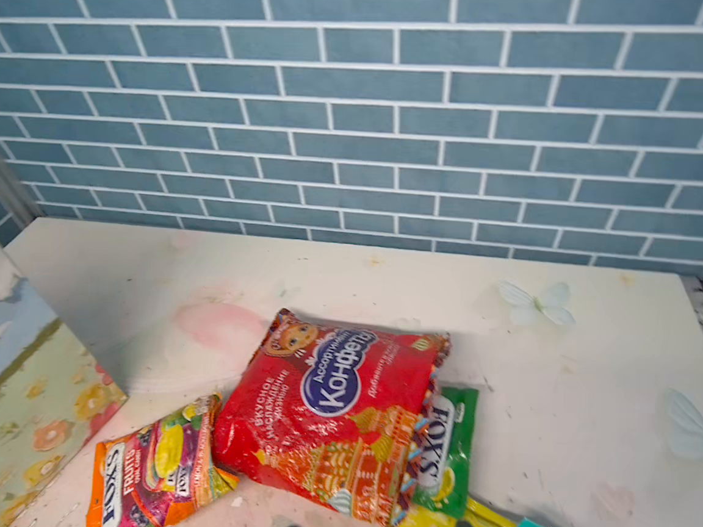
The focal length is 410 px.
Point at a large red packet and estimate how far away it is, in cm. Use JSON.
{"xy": [323, 408], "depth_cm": 41.4}
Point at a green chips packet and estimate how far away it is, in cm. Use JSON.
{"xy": [445, 465], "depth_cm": 41.6}
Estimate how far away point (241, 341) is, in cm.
57.4
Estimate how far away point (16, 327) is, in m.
0.37
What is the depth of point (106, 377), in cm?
48.2
